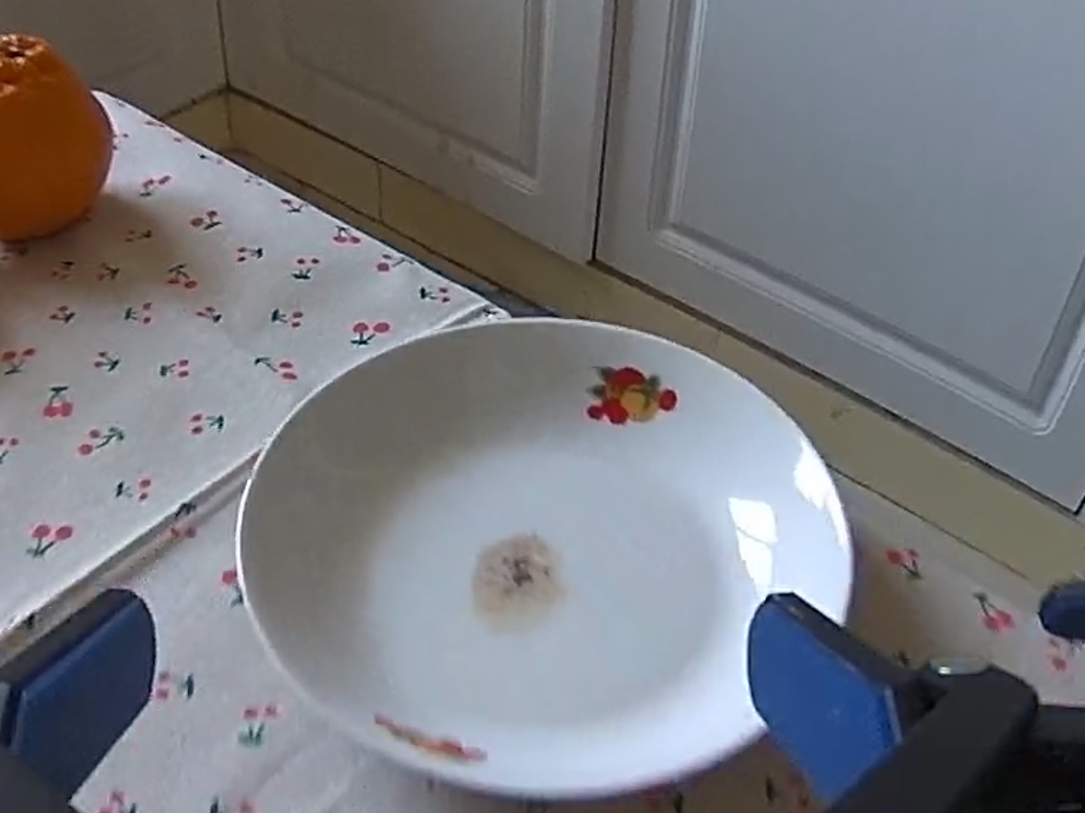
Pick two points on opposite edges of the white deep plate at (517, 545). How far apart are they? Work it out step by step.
Actual size ≈ 17.6 cm
Opposite edges: (239, 558), (851, 558)
Size in pixels = 851 − 239 = 612 px
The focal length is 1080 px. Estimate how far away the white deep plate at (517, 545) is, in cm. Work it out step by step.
Distance from the camera = focal length × actual size ÷ size in pixels = 1080 × 17.6 ÷ 612 = 31.1 cm
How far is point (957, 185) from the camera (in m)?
0.831
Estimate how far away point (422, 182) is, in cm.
131.8
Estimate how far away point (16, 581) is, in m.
0.329
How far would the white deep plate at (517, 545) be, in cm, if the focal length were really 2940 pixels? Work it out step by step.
Distance from the camera = focal length × actual size ÷ size in pixels = 2940 × 17.6 ÷ 612 = 84.5 cm
